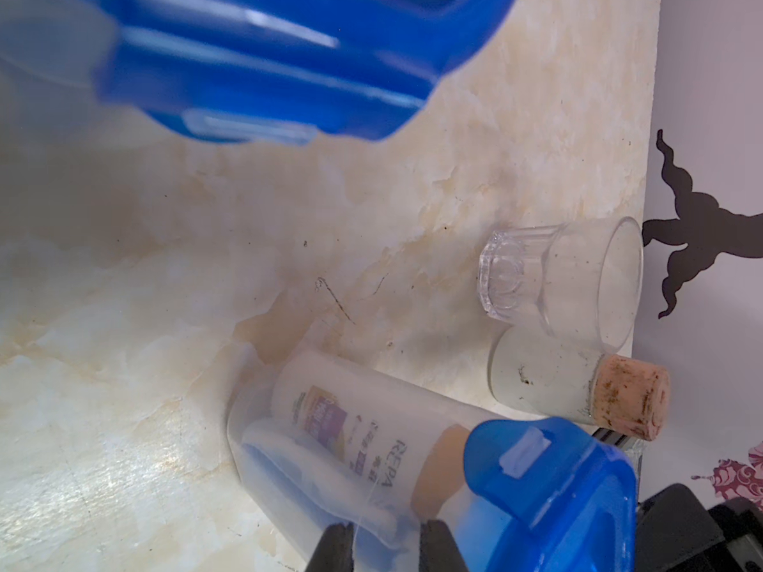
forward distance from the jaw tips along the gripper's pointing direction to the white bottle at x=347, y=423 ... 5.9 centimeters.
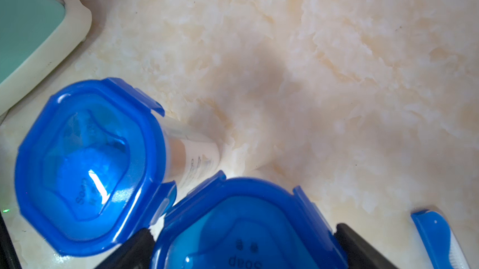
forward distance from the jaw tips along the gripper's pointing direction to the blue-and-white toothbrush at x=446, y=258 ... 5.3 centimeters.
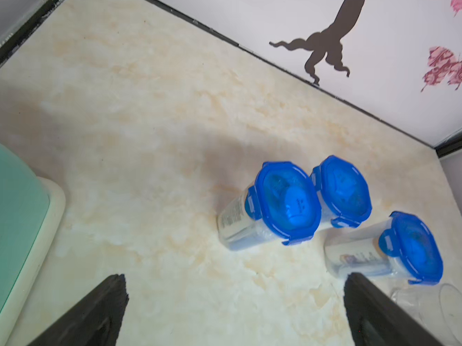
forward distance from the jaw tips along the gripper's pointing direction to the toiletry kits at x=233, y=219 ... 17.0 centimeters.
